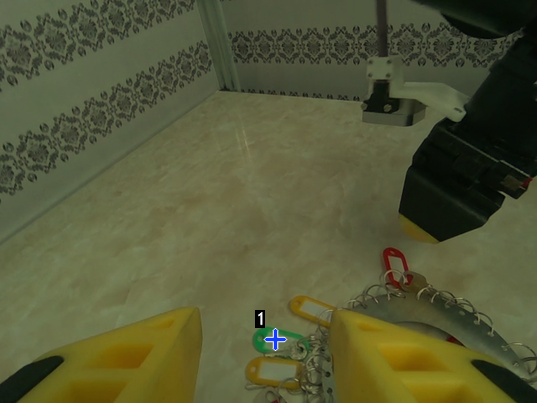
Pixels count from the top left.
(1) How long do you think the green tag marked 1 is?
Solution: Approximately 38 millimetres.
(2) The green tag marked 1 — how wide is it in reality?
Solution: Approximately 19 millimetres.
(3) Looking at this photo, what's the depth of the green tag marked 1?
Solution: Approximately 288 millimetres.
